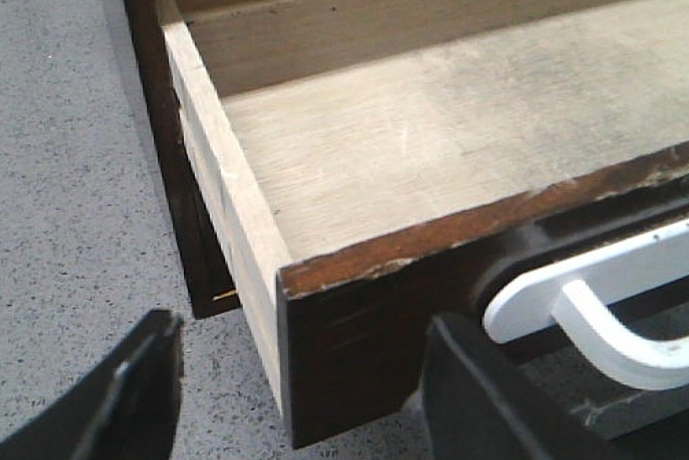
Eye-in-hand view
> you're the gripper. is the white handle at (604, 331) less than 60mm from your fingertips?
No.
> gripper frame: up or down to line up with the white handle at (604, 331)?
Down.
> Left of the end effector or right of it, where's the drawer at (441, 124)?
Right.
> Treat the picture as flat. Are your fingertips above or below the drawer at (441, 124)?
Below.
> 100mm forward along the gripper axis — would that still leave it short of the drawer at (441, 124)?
Yes.
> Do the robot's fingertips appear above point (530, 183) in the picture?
No.
